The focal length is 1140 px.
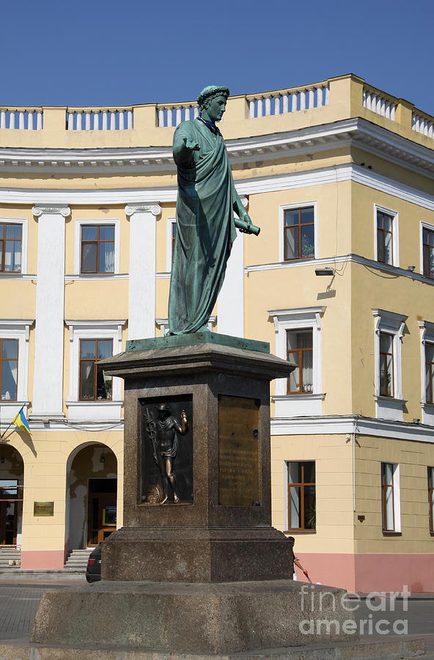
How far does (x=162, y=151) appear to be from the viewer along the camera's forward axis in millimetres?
34125

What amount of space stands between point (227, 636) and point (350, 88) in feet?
80.9

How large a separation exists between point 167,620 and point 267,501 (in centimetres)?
202

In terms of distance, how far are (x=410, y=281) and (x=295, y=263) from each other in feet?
12.1

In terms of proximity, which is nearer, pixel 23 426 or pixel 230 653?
pixel 230 653

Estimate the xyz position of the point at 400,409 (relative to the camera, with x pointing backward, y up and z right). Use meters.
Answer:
(-32.75, -2.28, 5.26)

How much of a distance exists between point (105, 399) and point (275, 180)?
322 inches

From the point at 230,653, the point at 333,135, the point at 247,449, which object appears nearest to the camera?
the point at 230,653

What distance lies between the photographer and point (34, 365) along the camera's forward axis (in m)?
34.1

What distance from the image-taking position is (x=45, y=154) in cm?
3447

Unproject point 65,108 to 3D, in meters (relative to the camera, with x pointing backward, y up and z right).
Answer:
(-34.94, 6.76, -4.63)

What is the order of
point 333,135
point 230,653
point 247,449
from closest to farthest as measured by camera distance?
point 230,653 < point 247,449 < point 333,135

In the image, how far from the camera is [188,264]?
12016 mm

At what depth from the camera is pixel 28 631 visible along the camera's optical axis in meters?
15.2

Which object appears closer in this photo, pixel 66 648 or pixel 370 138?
pixel 66 648

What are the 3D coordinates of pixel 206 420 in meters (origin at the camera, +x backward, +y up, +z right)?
(-10.84, -0.86, -0.10)

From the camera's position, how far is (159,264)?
34.4 meters

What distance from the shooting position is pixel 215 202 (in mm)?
12125

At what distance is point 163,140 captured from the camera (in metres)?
34.4

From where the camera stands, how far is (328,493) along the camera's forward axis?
3062 cm

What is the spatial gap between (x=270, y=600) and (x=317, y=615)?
68cm

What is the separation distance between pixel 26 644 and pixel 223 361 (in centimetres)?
318

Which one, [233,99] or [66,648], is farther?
[233,99]
